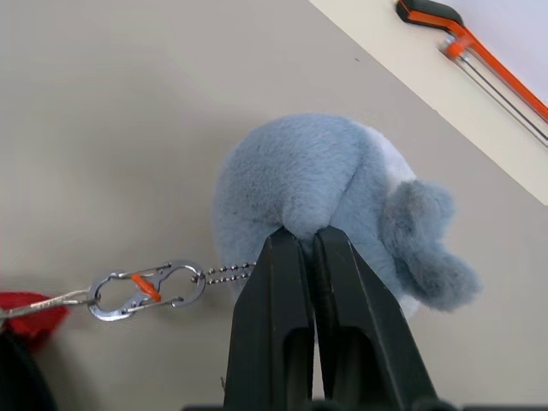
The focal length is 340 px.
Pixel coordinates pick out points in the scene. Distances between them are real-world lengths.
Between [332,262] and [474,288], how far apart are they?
1.51 inches

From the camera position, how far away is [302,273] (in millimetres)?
71

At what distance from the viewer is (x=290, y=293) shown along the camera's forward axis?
0.066 m

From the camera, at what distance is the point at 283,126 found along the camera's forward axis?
10.2 cm

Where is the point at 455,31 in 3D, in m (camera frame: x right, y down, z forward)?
(0.252, -0.234, 0.450)

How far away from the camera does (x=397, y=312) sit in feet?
0.216

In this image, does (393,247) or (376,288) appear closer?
(376,288)

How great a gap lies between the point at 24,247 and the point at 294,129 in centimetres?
10.8

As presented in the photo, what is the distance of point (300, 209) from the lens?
0.088 m

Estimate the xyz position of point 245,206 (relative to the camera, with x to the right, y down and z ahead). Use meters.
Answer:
(-0.008, 0.001, 0.104)

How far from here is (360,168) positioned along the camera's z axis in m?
0.100

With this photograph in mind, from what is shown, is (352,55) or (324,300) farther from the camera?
(352,55)

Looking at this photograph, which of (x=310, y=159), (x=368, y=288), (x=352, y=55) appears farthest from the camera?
(x=352, y=55)

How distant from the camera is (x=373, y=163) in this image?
102 mm

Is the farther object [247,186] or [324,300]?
[247,186]

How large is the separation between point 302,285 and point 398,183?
0.054 meters

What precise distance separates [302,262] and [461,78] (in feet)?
1.493

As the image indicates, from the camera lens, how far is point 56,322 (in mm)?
114

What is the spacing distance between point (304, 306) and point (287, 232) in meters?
0.027

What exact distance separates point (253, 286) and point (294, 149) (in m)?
0.043

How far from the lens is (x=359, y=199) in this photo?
9.8cm

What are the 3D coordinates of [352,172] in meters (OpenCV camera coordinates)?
(0.024, -0.009, 0.098)

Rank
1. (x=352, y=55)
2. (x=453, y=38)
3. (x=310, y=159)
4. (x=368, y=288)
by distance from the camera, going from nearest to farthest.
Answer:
(x=368, y=288) < (x=310, y=159) < (x=352, y=55) < (x=453, y=38)
